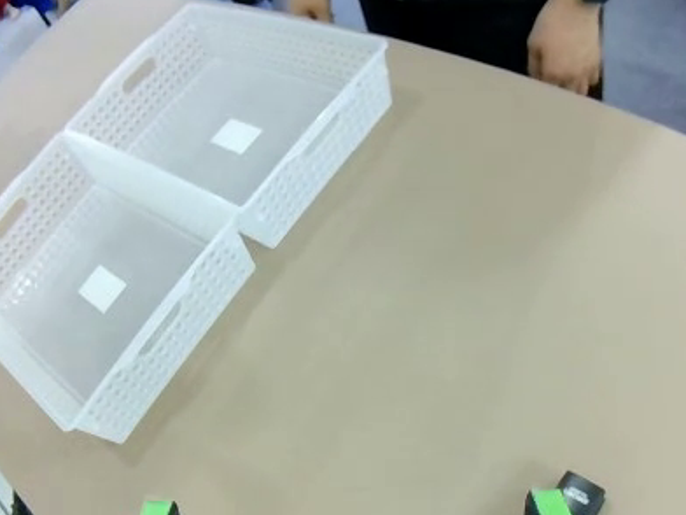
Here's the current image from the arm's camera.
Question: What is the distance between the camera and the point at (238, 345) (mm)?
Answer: approx. 518 millimeters

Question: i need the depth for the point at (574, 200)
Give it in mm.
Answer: approx. 502 millimeters

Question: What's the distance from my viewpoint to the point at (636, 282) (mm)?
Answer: approx. 450 millimeters

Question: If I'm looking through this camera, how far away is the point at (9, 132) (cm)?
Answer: approx. 82.3 centimeters

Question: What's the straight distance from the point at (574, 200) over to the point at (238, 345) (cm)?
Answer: approx. 30.3 centimeters

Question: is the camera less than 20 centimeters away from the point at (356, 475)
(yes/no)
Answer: no

